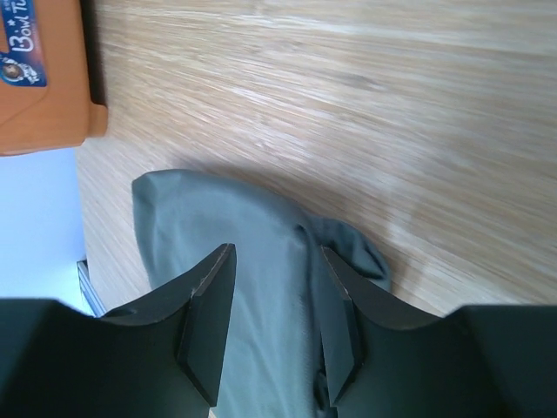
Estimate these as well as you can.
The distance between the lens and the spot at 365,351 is 6.2cm.
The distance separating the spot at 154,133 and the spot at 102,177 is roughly 21.8cm.
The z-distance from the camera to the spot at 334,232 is 17.8cm.
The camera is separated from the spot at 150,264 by 30.5cm.
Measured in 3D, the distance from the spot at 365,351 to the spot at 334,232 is 11.8cm.
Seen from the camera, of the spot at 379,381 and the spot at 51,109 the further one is the spot at 51,109.
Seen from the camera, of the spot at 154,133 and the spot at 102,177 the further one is the spot at 102,177.
